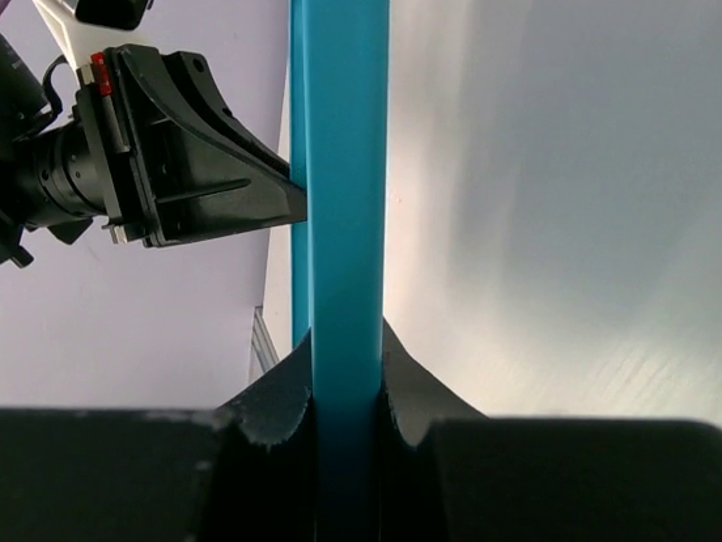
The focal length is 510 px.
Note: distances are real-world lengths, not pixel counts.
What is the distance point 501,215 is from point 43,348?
2.210ft

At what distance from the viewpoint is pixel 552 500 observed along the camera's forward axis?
0.103ft

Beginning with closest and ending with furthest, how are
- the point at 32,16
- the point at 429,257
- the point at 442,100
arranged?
the point at 442,100, the point at 429,257, the point at 32,16

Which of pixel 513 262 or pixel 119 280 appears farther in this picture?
pixel 119 280

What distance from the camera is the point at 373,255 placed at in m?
0.077

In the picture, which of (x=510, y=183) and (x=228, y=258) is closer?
(x=510, y=183)

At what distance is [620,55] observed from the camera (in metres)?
0.193

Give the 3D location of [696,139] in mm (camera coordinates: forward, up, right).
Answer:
(171, 45, 114)

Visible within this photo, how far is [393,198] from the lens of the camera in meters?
0.368

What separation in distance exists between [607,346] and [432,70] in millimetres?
188

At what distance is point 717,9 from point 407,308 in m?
0.250

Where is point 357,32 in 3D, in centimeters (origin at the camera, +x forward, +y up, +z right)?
(6.6, 3.2, 0.0)

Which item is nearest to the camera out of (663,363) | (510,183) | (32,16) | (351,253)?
(351,253)

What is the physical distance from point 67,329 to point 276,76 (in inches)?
17.23

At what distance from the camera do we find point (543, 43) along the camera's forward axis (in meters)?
0.226

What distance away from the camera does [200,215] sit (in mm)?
264

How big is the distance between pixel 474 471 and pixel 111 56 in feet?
0.886

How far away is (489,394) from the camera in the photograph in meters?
0.294

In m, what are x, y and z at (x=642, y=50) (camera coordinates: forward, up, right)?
(0.184, 0.081, 0.104)

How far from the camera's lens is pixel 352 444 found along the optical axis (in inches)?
3.36

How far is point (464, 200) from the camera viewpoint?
0.293 meters

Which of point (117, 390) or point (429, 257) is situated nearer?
point (429, 257)

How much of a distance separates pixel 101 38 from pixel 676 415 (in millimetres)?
322
